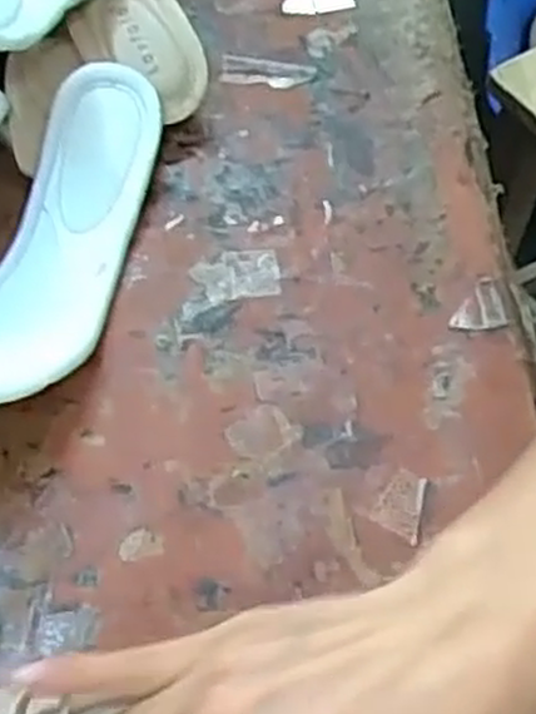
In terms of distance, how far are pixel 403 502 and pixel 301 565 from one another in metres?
0.05

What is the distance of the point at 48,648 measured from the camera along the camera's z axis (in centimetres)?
33.7

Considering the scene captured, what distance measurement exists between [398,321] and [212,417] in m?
0.09

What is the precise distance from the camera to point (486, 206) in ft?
1.50

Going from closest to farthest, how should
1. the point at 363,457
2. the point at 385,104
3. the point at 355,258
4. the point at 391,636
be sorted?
the point at 391,636, the point at 363,457, the point at 355,258, the point at 385,104

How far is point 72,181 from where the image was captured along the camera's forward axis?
452mm

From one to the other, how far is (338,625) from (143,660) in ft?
0.20

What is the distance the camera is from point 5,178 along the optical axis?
1.549ft

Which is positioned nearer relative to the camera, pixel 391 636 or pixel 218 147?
pixel 391 636

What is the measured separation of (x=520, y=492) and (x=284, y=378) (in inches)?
5.95

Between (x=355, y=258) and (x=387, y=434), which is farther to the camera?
(x=355, y=258)

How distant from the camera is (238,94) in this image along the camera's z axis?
510mm

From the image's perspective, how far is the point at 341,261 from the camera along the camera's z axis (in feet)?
1.46

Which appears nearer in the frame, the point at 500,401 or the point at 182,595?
the point at 182,595

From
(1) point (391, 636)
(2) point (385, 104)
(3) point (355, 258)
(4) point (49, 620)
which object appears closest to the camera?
(1) point (391, 636)

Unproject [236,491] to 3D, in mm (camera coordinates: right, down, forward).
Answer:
(-13, 53, 375)

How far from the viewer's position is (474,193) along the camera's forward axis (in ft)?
1.51

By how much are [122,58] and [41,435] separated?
205mm

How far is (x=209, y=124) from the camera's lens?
497 millimetres

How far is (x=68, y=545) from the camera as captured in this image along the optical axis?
0.36 meters

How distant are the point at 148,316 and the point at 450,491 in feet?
0.50

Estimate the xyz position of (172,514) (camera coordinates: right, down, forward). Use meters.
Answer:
(-0.037, 0.061, 0.369)

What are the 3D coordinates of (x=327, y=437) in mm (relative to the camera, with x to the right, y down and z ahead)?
(24, 33, 390)
